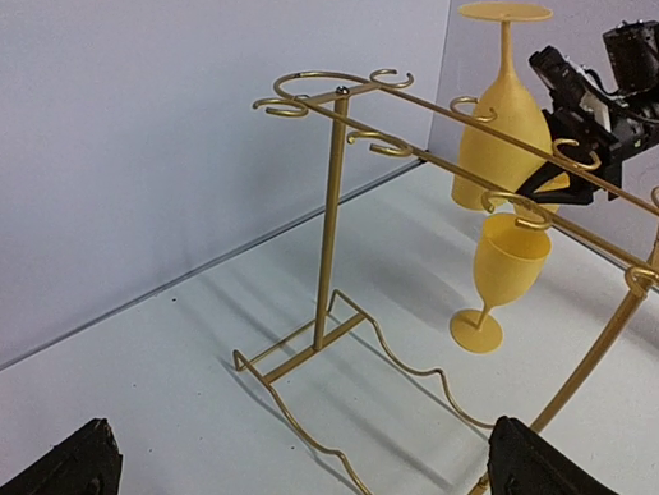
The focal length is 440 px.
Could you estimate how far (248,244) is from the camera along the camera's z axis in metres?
0.698

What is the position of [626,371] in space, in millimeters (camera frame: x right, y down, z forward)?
(419, 178, 501)

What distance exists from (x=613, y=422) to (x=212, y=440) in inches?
19.08

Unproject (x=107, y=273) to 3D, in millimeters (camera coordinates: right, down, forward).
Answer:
(-297, 37, 534)

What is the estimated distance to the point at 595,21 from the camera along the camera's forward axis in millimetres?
563

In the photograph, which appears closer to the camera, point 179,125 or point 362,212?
point 179,125

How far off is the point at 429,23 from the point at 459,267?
46.0cm

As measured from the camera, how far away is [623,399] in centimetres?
46.8

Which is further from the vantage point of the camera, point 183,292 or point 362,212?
point 362,212

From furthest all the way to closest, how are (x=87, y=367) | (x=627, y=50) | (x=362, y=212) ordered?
(x=362, y=212) > (x=87, y=367) > (x=627, y=50)

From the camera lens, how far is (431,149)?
3.116ft

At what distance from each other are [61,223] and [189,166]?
183mm

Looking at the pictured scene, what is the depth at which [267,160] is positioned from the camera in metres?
0.640

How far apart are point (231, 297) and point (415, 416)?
0.290m

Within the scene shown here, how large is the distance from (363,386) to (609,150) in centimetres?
36.1

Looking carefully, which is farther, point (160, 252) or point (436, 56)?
point (436, 56)

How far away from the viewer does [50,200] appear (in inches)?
16.77

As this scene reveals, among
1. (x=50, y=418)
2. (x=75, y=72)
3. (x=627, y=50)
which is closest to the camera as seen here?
(x=627, y=50)

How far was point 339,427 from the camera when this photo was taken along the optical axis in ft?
1.471

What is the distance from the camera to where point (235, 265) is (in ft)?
2.090

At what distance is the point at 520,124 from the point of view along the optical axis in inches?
12.36

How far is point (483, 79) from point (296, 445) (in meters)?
0.723

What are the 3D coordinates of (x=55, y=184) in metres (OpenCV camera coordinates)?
(-0.310, -0.068, 0.423)
